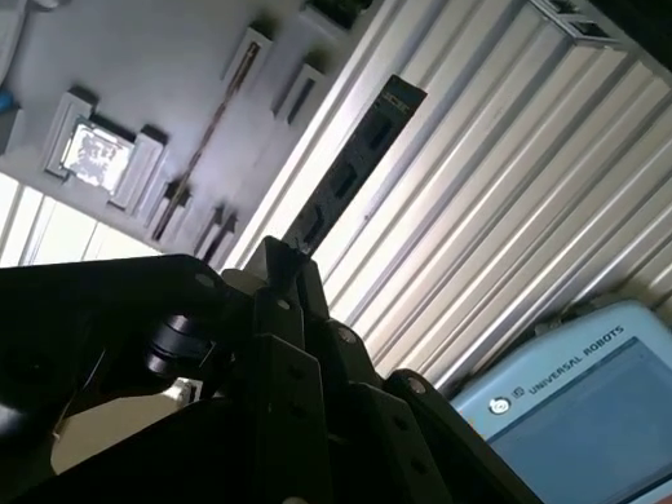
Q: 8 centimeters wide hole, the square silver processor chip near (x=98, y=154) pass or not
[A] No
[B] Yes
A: [B] Yes
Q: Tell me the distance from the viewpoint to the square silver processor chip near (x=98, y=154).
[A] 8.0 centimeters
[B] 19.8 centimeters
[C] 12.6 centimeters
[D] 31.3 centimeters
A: [D] 31.3 centimeters
